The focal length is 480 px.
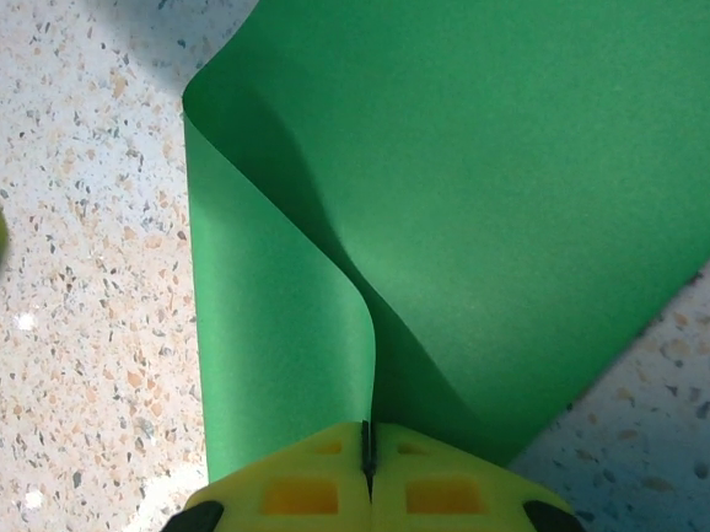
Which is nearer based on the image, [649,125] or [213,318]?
[649,125]

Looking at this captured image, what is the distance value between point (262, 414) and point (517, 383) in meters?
0.05

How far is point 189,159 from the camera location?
0.371ft

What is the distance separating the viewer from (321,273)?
0.10 metres

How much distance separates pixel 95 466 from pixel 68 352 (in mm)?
33

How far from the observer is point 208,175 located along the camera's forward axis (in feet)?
0.36

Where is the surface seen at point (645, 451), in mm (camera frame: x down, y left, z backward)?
(29, -46, -74)

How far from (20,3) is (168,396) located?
0.409 ft

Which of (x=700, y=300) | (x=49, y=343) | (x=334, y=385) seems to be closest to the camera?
(x=700, y=300)

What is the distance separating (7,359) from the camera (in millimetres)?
153

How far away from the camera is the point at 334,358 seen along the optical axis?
95mm

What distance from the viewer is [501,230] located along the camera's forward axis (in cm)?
8.1

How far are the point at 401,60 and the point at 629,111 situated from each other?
40 millimetres

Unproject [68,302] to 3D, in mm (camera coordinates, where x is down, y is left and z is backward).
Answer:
(11, 82, -138)

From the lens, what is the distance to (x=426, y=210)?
0.284ft

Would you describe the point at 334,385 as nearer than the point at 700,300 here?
No

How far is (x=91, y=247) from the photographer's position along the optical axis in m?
0.13

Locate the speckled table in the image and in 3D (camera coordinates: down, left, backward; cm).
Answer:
(69,339), at (2.1, 8.2, -13.9)
